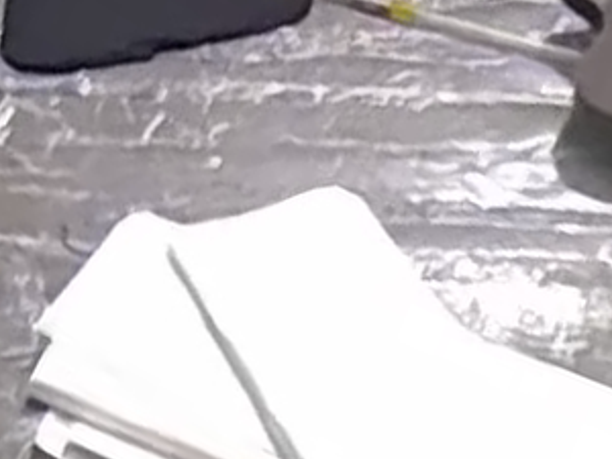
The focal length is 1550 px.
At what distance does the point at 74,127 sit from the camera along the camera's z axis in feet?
2.230

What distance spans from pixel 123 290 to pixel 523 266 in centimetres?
16.6

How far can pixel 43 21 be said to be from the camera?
2.363ft

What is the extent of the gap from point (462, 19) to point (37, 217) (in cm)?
22.5

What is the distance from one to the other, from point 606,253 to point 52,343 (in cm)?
23.3

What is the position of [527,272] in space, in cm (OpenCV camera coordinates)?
(9.0, 1.7, 64.7)

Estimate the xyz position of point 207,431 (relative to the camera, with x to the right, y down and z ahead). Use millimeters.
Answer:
(-37, 75, 580)

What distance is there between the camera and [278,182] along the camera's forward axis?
2.201 ft

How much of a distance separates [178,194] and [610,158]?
18.8 cm

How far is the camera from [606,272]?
0.651 m

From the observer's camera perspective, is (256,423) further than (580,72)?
No

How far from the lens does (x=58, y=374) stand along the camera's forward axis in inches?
23.23

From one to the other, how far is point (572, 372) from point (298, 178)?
0.470 ft

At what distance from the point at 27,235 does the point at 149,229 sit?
54mm

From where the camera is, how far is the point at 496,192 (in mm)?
675

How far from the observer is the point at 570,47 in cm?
72.0

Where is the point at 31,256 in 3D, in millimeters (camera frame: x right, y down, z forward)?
(-113, 11, 632)

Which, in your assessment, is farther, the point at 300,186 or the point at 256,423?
the point at 300,186

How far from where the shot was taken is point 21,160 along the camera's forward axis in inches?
26.09

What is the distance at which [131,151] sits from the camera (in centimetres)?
67.4

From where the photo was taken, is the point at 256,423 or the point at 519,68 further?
the point at 519,68
